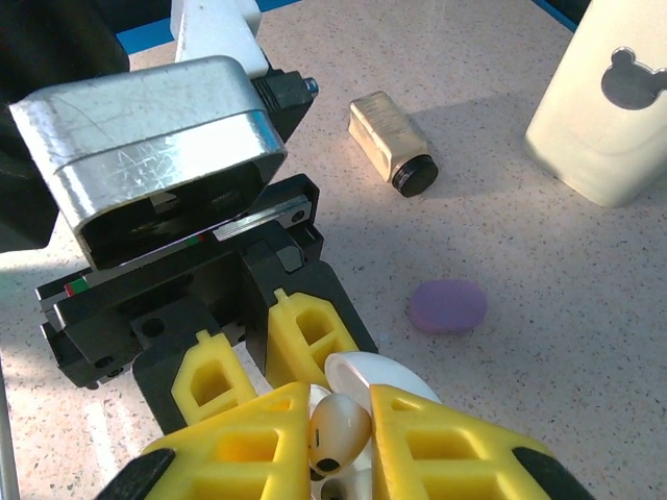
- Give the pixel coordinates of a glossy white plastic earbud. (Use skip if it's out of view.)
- (336, 429)
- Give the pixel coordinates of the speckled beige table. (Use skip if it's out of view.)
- (542, 344)
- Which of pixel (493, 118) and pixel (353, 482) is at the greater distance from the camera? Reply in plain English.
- Between pixel (493, 118) and pixel (353, 482), the one lying at greater depth is pixel (493, 118).
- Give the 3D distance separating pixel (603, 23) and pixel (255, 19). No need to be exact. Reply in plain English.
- Measured in 3D, the distance from pixel (603, 23) to pixel (255, 19) is 31 cm.
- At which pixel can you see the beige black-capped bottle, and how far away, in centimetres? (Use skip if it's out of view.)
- (389, 141), 37 cm
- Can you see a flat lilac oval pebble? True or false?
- True
